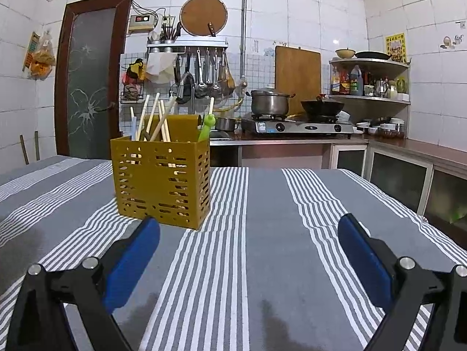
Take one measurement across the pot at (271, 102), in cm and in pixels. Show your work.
Actual size ≈ 17.4 cm
Edge pixels: (269, 115), (270, 88)
Apparent size = √((270 − 269)² + (115 − 88)²) = 27 px
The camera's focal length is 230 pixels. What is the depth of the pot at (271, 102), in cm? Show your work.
Distance from the camera = focal length × actual size / apparent size = 230 × 17.4 / 27 = 148.2 cm
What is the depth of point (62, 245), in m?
0.213
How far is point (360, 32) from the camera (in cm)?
188.5
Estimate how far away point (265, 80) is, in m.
1.728
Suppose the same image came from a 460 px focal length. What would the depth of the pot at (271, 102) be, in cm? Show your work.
Distance from the camera = focal length × actual size / apparent size = 460 × 17.4 / 27 = 296.4 cm
